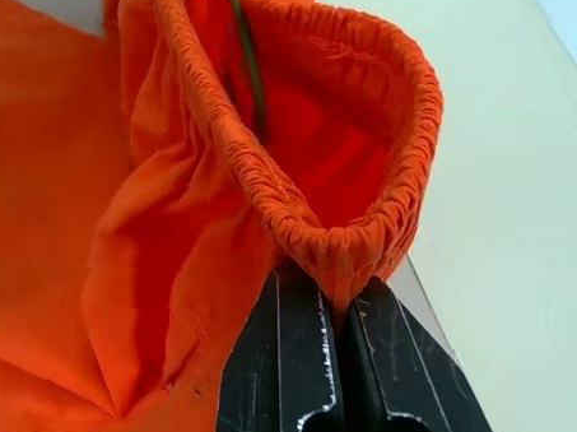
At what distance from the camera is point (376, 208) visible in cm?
7.6

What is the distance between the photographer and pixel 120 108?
263mm

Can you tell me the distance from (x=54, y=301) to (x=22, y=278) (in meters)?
0.021

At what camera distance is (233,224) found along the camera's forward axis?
4.69 inches

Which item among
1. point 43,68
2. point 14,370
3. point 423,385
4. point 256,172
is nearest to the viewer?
point 423,385

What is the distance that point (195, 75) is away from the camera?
0.110m

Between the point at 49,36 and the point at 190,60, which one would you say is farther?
the point at 49,36

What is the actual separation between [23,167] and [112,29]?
0.089 metres

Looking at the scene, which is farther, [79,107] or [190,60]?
[79,107]

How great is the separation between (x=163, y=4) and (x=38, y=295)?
0.474ft

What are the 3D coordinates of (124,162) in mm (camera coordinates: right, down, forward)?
(-82, -27, 253)

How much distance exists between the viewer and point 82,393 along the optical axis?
7.48 inches

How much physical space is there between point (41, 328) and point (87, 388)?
0.115ft

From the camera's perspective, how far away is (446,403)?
6.0cm

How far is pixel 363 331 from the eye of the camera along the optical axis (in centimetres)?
6.8

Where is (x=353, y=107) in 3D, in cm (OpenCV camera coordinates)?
(1.5, -2.5, 11.6)

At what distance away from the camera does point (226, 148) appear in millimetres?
91

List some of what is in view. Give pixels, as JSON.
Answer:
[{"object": "wire", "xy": [243, 37]}]
